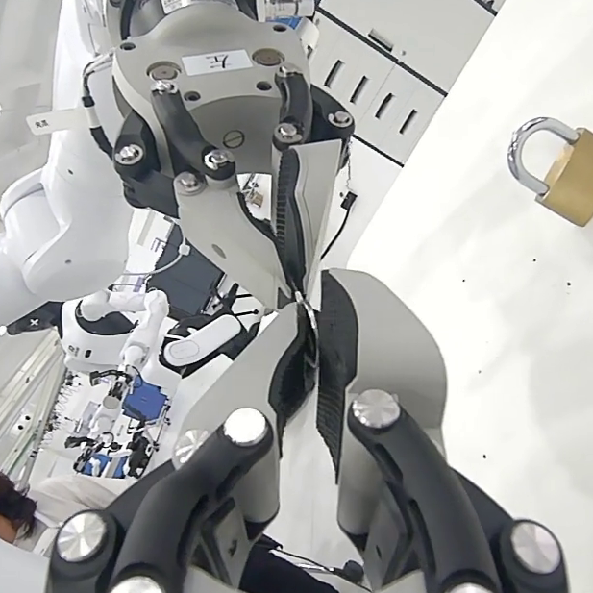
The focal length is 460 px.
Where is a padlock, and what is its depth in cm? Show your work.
Position in the image: (580, 178)
Endpoints: (538, 201), (582, 129)
Size in the image = sqrt((582 - 538)^2 + (201 - 129)^2) = 84 px
Physical size: about 4.3 cm
Depth = focal length * physical size / size in the image = 460 * 4.3 / 84 = 23.5 cm
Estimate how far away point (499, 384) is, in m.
0.270
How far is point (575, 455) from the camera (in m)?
0.204
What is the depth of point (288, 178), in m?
0.149
